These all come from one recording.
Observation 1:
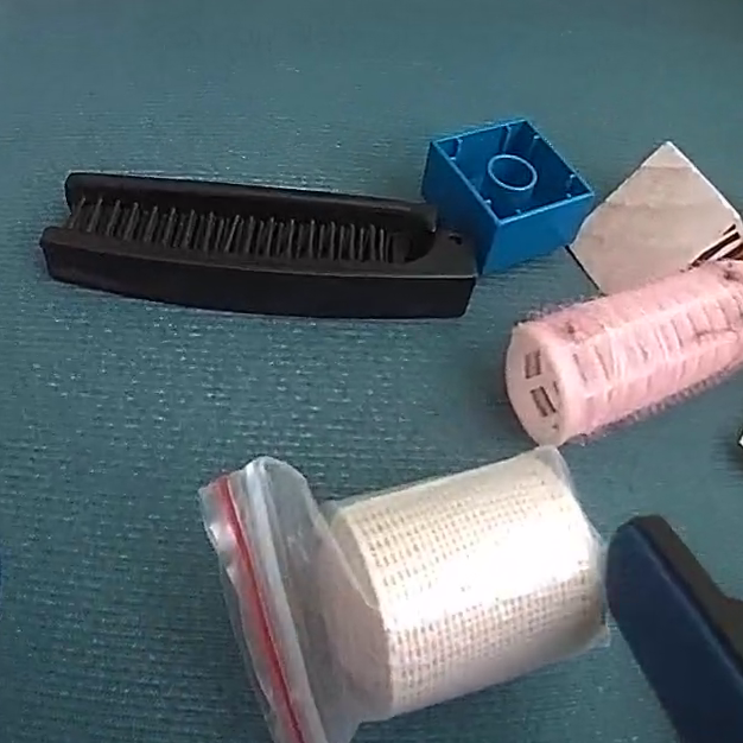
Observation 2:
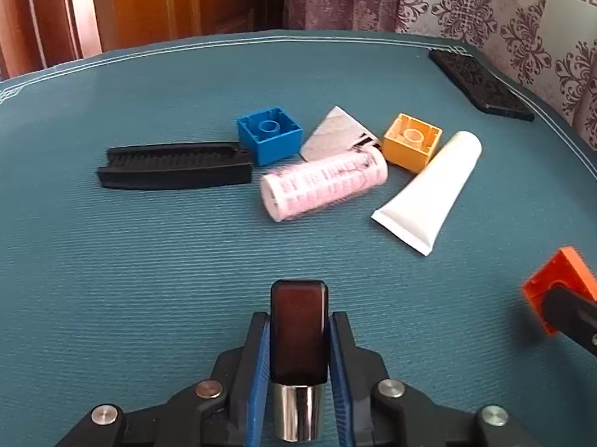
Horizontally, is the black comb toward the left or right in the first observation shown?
left
